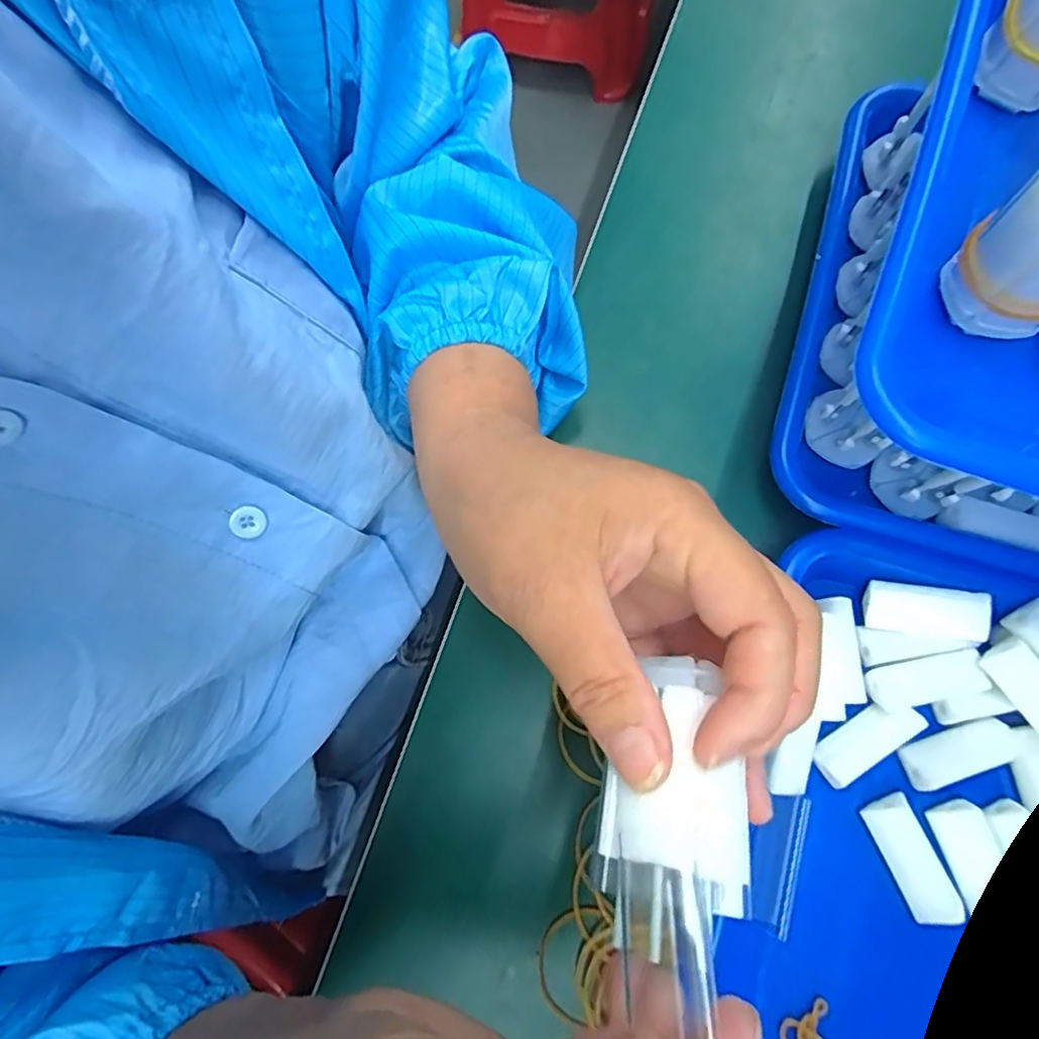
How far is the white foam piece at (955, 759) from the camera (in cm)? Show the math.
Edge pixels: (906, 775), (1028, 729)
True size ≈ 5.6 cm
Size in the image = √((1028 - 906)² + (775 - 729)²) = 130 px
Focal length ≈ 600 px
Depth = focal length · true size / size in the image = 600 · 5.6 / 130 = 25.8 cm
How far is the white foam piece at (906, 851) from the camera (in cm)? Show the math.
Edge pixels: (880, 798), (947, 926)
True size ≈ 5.9 cm
Size in the image = √((947 - 880)² + (926 - 798)²) = 144 px
Depth = focal length · true size / size in the image = 600 · 5.9 / 144 = 24.6 cm
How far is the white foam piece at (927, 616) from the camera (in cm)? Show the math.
Edge pixels: (862, 604), (991, 620)
True size ≈ 5.7 cm
Size in the image = √((991 - 862)² + (620 - 604)²) = 130 px
Depth = focal length · true size / size in the image = 600 · 5.7 / 130 = 26.3 cm
